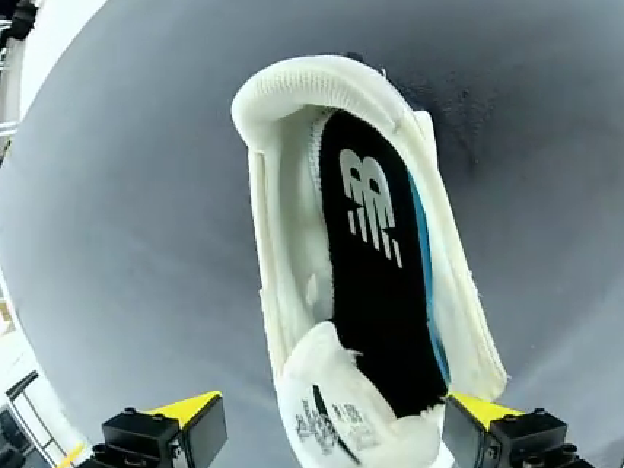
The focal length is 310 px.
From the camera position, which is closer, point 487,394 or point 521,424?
point 521,424

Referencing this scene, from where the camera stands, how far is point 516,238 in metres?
0.17

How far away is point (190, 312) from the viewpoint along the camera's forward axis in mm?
250

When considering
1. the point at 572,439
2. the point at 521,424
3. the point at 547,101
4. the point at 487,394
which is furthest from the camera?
the point at 572,439

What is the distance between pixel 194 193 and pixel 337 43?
5.87 inches

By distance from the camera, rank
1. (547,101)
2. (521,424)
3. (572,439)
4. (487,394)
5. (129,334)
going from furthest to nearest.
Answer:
(129,334) → (572,439) → (547,101) → (487,394) → (521,424)

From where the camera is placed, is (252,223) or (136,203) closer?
(252,223)

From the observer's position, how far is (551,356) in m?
0.17

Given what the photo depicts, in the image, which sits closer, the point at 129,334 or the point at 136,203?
the point at 136,203

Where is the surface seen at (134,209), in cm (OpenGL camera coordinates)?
(-16.1, 2.8, -24.8)

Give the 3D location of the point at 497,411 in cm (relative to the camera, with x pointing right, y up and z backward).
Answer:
(5.8, -5.4, -7.1)

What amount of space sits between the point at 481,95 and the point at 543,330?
0.551 feet

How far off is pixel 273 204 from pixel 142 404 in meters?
0.36

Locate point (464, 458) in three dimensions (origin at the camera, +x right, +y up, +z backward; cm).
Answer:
(4.8, -7.0, -7.0)

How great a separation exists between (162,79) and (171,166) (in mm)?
80

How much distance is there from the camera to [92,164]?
257 mm

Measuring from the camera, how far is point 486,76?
15.3cm

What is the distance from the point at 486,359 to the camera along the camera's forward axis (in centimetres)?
10.6

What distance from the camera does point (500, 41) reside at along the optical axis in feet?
0.47

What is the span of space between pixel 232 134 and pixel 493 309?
21.8cm

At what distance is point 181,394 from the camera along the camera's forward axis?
0.927 feet

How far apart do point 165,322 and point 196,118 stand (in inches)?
7.30

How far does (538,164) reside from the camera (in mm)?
153
